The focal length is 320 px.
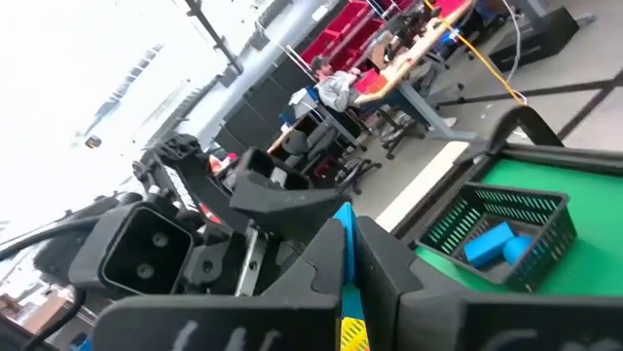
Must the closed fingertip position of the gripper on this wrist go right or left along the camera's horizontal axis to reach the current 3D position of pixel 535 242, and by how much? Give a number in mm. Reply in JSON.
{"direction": "right", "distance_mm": 196}

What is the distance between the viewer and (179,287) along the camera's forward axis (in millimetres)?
186

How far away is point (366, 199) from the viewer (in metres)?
2.993

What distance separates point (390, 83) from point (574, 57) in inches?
46.60

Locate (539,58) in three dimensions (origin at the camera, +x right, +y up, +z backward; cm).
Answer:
(170.5, 90.0, -234.8)

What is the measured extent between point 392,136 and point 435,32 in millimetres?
1434

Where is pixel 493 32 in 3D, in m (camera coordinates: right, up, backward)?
(1.966, 1.584, -3.414)

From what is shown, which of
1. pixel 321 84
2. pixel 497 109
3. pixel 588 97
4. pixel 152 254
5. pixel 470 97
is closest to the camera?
pixel 152 254

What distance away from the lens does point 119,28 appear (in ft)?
10.349

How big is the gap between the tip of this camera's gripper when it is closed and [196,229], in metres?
0.128

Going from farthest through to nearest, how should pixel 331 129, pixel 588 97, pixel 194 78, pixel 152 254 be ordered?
pixel 194 78 → pixel 331 129 → pixel 588 97 → pixel 152 254

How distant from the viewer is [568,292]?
0.957ft

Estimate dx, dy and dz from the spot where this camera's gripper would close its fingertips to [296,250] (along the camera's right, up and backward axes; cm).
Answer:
(-2.2, -2.9, -10.0)

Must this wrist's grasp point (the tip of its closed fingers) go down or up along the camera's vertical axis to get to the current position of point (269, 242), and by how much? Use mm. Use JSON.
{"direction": "down", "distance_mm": 23}

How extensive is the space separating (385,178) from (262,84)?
2340 mm

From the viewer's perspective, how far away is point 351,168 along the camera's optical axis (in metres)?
3.748

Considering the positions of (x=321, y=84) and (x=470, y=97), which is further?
(x=321, y=84)

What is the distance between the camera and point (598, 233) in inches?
12.08

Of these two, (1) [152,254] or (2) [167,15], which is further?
(2) [167,15]

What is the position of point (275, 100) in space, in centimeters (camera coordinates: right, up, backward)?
(-51.4, 105.7, -434.5)

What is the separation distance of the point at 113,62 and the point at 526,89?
394.3cm

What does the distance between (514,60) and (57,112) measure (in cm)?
448.5

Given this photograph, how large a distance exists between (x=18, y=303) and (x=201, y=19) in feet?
10.453

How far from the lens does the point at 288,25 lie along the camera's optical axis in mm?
4201

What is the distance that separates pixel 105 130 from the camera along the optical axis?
159.54 inches

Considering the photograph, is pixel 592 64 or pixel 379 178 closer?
pixel 592 64

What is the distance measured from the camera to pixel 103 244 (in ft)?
0.548
